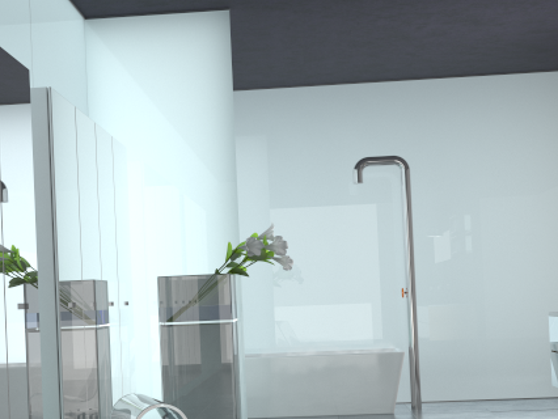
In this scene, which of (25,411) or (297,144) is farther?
(297,144)

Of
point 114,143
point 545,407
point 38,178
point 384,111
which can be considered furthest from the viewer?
point 384,111

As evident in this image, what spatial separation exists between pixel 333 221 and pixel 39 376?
791 centimetres

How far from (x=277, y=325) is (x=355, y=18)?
14.2 feet

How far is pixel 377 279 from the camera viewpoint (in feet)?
44.8

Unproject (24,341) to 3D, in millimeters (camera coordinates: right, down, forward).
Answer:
(-1294, 668, 5808)

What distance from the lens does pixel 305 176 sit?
13.8m

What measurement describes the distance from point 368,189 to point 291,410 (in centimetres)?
289

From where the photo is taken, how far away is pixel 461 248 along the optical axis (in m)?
13.7

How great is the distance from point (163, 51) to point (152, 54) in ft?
0.31

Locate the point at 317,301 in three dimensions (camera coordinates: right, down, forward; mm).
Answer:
(450, 1088, 13668)

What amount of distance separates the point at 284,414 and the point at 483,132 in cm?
408

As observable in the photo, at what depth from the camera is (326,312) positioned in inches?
538

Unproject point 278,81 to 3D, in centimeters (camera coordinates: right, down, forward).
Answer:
(-1, -147, 1356)

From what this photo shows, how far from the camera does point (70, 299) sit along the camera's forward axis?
6.98 m

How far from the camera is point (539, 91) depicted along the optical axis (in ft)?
45.2

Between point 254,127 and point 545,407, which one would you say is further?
point 254,127

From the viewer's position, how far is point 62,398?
6.64 metres

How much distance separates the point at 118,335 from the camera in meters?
8.64

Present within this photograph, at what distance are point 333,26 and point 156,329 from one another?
10.9 feet

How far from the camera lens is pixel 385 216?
13.7 metres

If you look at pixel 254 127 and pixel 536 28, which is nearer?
pixel 536 28

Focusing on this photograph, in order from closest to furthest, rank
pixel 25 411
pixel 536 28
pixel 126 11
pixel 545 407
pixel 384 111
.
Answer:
pixel 25 411
pixel 126 11
pixel 536 28
pixel 545 407
pixel 384 111
